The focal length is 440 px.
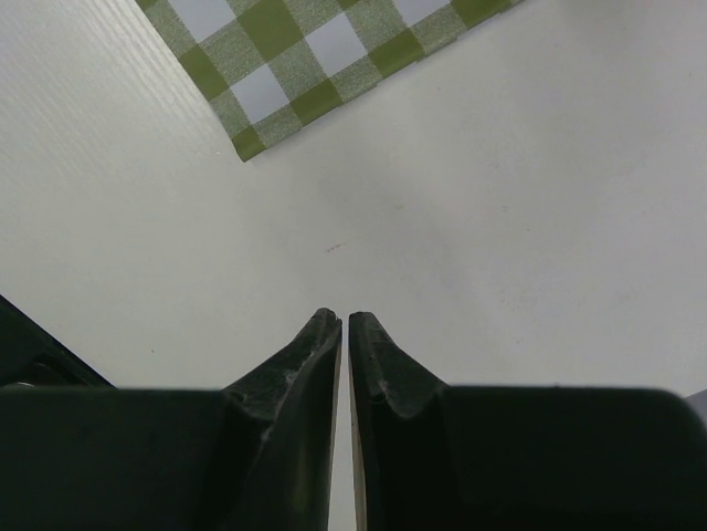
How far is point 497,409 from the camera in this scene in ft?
0.106

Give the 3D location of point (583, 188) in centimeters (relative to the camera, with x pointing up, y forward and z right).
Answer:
(4.8, 28.0, 15.2)

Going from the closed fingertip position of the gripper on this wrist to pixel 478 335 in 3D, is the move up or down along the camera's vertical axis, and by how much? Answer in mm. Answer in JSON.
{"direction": "down", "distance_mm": 38}

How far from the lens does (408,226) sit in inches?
11.27

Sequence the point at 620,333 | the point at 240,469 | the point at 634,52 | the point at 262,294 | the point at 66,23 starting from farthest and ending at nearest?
1. the point at 620,333
2. the point at 262,294
3. the point at 634,52
4. the point at 66,23
5. the point at 240,469

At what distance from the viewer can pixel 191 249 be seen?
0.285 metres

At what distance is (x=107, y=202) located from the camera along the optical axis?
26.5 centimetres

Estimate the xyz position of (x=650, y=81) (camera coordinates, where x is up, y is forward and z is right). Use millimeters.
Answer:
(105, 249, 174)

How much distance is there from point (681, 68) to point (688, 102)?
2.3 centimetres

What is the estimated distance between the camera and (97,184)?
259mm

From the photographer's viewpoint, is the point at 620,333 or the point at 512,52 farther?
the point at 620,333

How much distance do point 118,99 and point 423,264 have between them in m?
0.211

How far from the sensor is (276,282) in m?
0.301

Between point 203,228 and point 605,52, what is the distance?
258 mm

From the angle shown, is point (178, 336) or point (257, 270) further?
point (178, 336)

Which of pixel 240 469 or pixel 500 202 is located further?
pixel 500 202

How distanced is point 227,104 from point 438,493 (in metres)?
0.240

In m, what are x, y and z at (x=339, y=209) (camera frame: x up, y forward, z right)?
(0.033, 0.277, -0.007)

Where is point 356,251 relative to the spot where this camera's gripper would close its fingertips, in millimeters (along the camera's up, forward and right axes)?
(26, 144, 6)

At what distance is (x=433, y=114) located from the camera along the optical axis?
0.251 m

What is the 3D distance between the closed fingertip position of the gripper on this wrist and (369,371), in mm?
62

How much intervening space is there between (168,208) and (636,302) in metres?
0.345

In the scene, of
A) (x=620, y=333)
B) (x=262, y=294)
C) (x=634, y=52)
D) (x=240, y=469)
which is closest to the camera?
(x=240, y=469)

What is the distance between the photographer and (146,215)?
0.889 ft

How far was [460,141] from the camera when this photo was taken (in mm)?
260

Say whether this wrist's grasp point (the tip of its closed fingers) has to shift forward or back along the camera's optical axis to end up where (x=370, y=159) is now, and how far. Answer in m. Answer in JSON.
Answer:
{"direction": "forward", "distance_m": 0.113}

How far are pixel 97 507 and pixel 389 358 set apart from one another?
7.1cm
